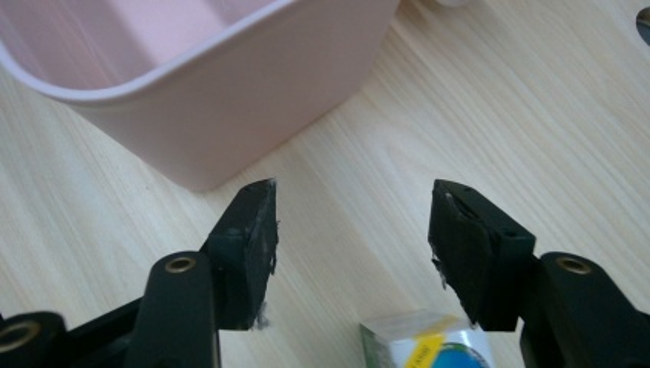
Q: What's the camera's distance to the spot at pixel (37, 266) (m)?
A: 0.186 meters
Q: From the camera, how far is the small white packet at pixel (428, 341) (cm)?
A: 14.2 centimeters
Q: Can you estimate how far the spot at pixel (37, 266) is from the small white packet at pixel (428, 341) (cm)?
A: 21.1 centimeters
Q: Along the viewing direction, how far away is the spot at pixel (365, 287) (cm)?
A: 20.3 centimeters
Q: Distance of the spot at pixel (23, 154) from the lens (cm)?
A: 20.0 centimeters
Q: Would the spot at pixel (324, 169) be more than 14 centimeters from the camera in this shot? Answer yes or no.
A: yes
